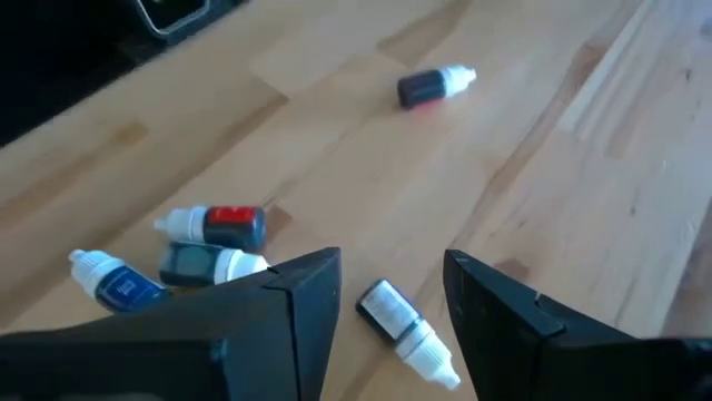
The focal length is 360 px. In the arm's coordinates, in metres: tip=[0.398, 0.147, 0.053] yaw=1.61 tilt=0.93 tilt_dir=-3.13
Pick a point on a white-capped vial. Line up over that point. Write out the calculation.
White-capped vial: at (405, 324)
Where the gripper would land: (385, 301)
Gap right in the image ≈ 0.008 m
Gap up in the image ≈ -0.008 m
Image right, in the arm's axes = (cos(yaw), sin(yaw)) = (cos(1.61), sin(1.61)) = (-0.039, 0.999)
Image up, in the arm's axes = (-sin(yaw), cos(yaw)) = (-0.999, -0.039)
Move = gap right × image right + gap up × image up = 0.008 × (-0.039, 0.999) + (-0.008) × (-0.999, -0.039) = (0.008, 0.008) m
New position = tip + move = (0.398, 0.147) + (0.008, 0.008) = (0.406, 0.155) m
Length of the move = √(0.008² + 0.008²) = 0.011 m
Lined up already (within 0.02 m)? 0.011 < 0.02, so yes
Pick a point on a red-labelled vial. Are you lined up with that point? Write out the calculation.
Red-labelled vial: at (218, 224)
Where the gripper would land: (385, 301)
Gap right in the image ≈ -0.073 m
Gap up in the image ≈ 0.033 m
Image right, in the arm's axes = (cos(yaw), sin(yaw)) = (cos(1.61), sin(1.61)) = (-0.039, 0.999)
Image up, in the arm's axes = (-sin(yaw), cos(yaw)) = (-0.999, -0.039)
Move = gap right × image right + gap up × image up = -0.073 × (-0.039, 0.999) + 0.033 × (-0.999, -0.039) = (-0.030, -0.074) m
New position = tip + move = (0.398, 0.147) + (-0.030, -0.074) = (0.368, 0.073) m
Length of the move = √((-0.030)² + (-0.074)²) = 0.080 m
Lined up (within 0.02 m)? 0.080 ≥ 0.02, so no
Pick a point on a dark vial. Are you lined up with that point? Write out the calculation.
Dark vial: at (433, 86)
Where the gripper would land: (385, 301)
Gap right in the image ≈ 0.032 m
Gap up in the image ≈ 0.126 m
Image right, in the arm's axes = (cos(yaw), sin(yaw)) = (cos(1.61), sin(1.61)) = (-0.039, 0.999)
Image up, in the arm's axes = (-sin(yaw), cos(yaw)) = (-0.999, -0.039)
Move = gap right × image right + gap up × image up = 0.032 × (-0.039, 0.999) + 0.126 × (-0.999, -0.039) = (-0.127, 0.027) m
New position = tip + move = (0.398, 0.147) + (-0.127, 0.027) = (0.271, 0.174) m
Length of the move = √((-0.127)² + 0.027²) = 0.130 m
Lined up (within 0.02 m)? 0.130 ≥ 0.02, so no
